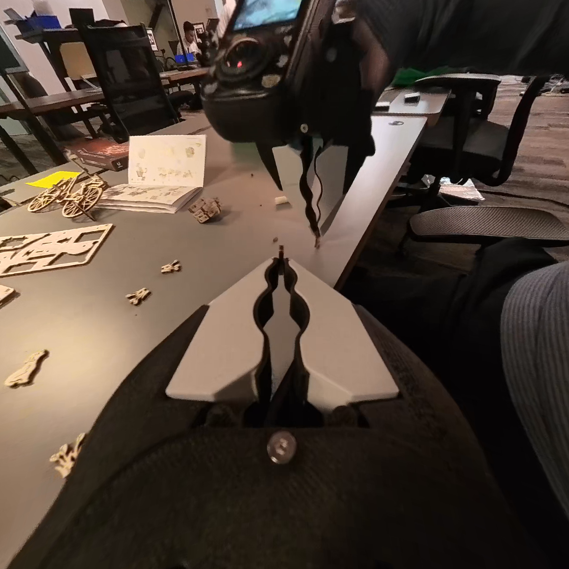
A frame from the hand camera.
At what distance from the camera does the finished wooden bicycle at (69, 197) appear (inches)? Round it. 15 in
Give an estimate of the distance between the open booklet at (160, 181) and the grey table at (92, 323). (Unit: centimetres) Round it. 32 cm
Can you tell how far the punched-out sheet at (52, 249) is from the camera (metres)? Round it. 0.32 m
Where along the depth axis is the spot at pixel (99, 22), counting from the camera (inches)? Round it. 124 in
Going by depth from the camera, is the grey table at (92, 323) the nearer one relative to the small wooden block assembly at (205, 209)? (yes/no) yes
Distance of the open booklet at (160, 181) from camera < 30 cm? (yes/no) no
